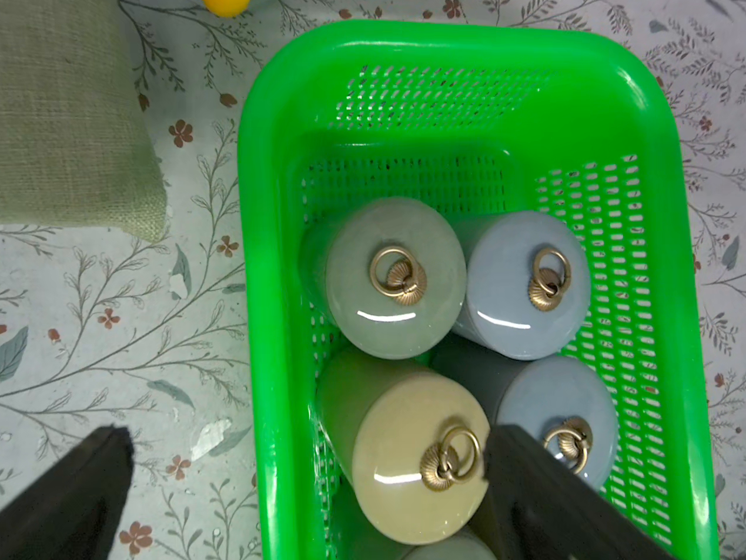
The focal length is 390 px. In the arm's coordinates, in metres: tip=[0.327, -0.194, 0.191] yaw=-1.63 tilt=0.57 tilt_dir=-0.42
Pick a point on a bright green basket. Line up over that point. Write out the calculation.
Bright green basket: at (469, 119)
Going straight down, the gripper lands at: (280, 352)
Offset right in the picture ≈ 0.144 m
Offset up in the picture ≈ 0.130 m
Picture right, in the arm's axes = (cos(yaw), sin(yaw)) = (cos(-1.63), sin(-1.63)) = (-0.059, -0.998)
Picture up, in the arm's axes = (-sin(yaw), cos(yaw)) = (0.998, -0.059)
Move = offset right · picture right + offset up · picture up = 0.144 · (-0.059, -0.998) + 0.130 · (0.998, -0.059) = (0.121, -0.151) m
New position = tip + move = (0.327, -0.194) + (0.121, -0.151) = (0.448, -0.345) m
Distance to move = √(0.121² + (-0.151)²) = 0.193 m
Lined up before moving (within 0.02 m)? 0.193 ≥ 0.02, so no
